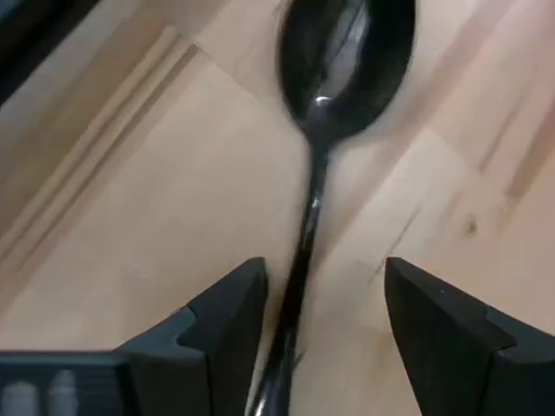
### Kindly provide the distance between the spot at pixel 421,155 and the spot at pixel 76,212. (in centimetres)
roughly 9.4 centimeters

### Can you measure the point at 348,52 to the thin handle at 305,250? (in centimetres)
roughly 5.5 centimeters

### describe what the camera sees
A shiny black spoon lies on a light wooden surface, with its handle between two dark gripper fingers and a dark object partly visible in the top left corner.

### Depth to the point at 348,52, please. (in centimetres)
roughly 10.2 centimeters

### Please tell me the depth of the spot at pixel 46,125 as seen from the camera. (in centimetres)
roughly 9.3 centimeters

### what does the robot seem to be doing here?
Likely picking up a spoon

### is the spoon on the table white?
No, it's black.

